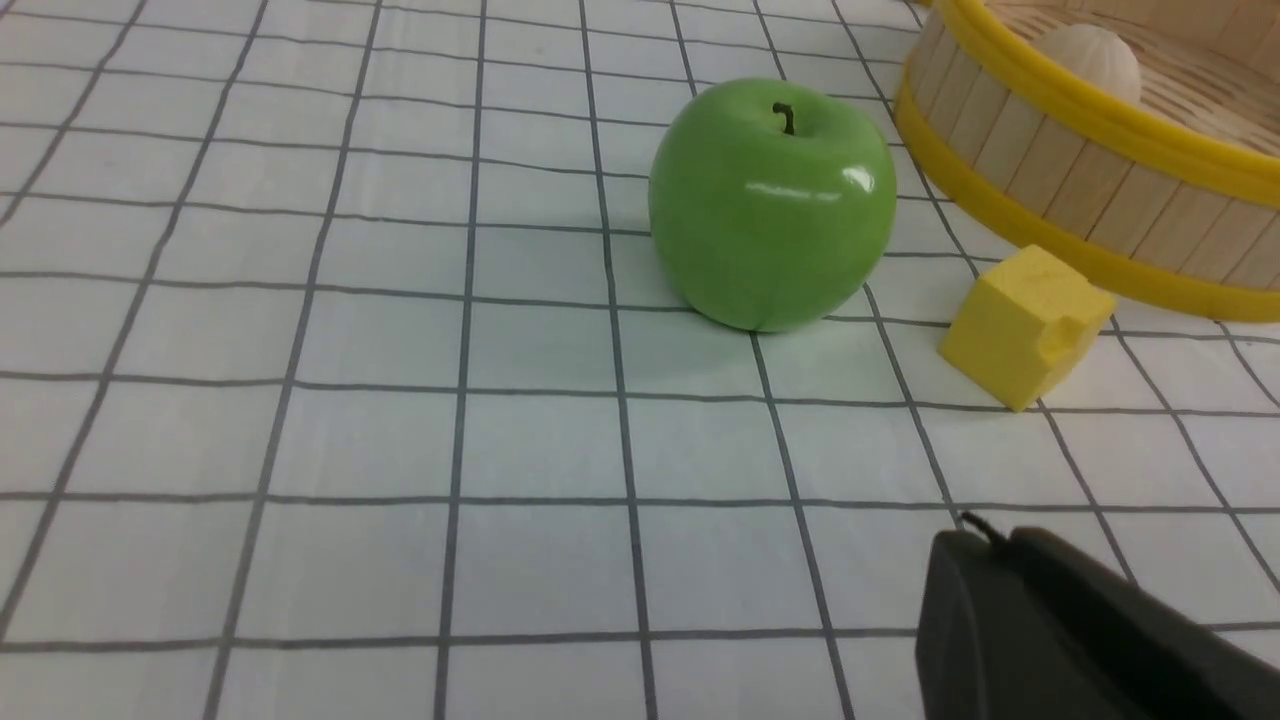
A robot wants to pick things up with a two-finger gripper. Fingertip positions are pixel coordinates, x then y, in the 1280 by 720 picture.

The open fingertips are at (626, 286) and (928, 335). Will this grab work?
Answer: No

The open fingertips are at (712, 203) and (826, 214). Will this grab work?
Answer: No

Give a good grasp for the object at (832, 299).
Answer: [[633, 198], [898, 218]]

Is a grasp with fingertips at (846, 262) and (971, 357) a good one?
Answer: No

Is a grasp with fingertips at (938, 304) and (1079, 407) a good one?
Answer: Yes

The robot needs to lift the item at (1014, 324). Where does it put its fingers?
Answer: [[925, 279], [1116, 421]]

